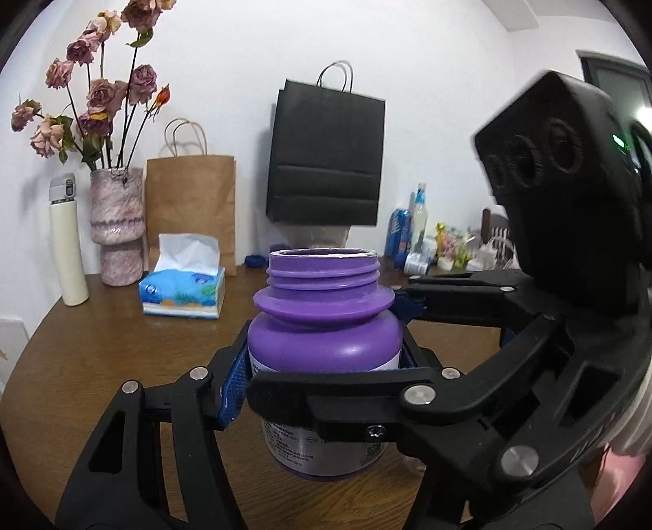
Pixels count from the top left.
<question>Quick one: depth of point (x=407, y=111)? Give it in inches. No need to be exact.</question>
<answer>Somewhere near 28 inches.</answer>
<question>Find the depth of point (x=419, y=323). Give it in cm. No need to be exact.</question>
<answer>Roughly 42 centimeters from the viewpoint.</answer>
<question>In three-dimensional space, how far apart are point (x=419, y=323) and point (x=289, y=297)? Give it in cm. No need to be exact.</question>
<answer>The distance is about 40 centimeters.</answer>
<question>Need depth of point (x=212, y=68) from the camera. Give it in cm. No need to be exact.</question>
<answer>It's roughly 43 centimeters from the lens.</answer>
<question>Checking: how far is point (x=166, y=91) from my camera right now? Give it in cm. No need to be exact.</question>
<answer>The camera is 26 centimeters from point (x=166, y=91).</answer>
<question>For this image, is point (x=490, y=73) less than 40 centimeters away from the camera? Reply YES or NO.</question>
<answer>NO</answer>
